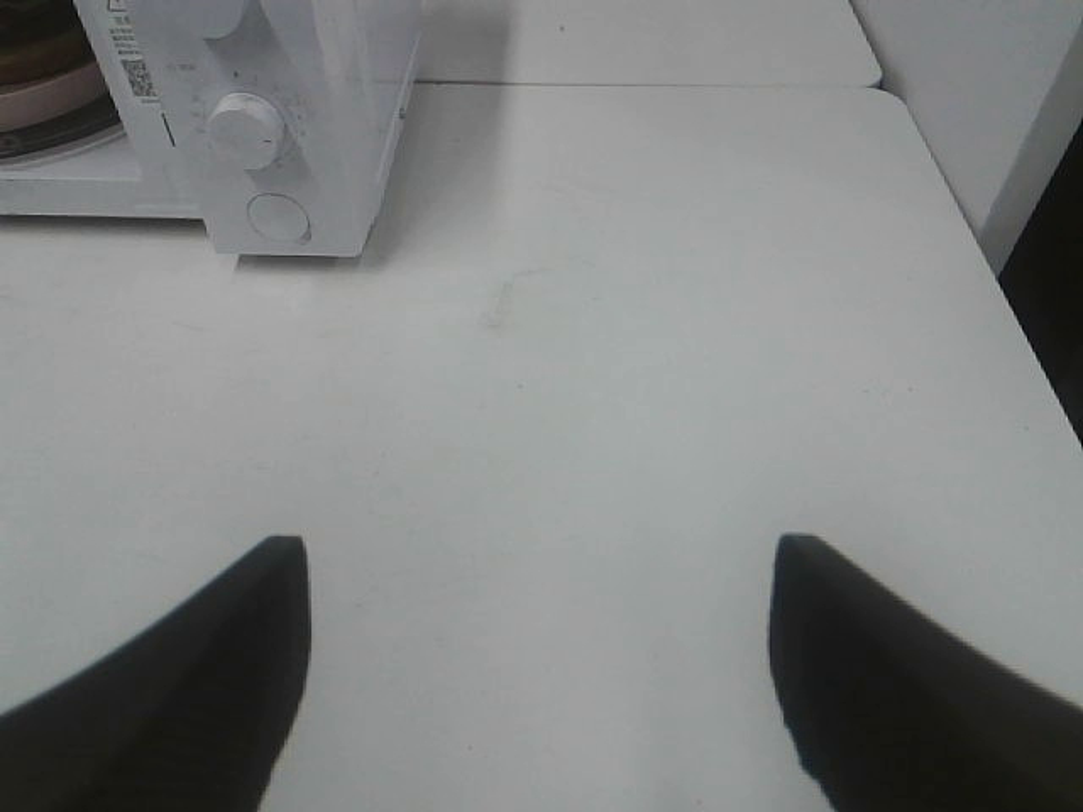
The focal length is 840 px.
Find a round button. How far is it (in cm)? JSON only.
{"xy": [246, 127], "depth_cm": 44.5}
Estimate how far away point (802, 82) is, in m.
0.70
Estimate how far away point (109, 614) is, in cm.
38.8
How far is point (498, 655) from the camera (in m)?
0.37
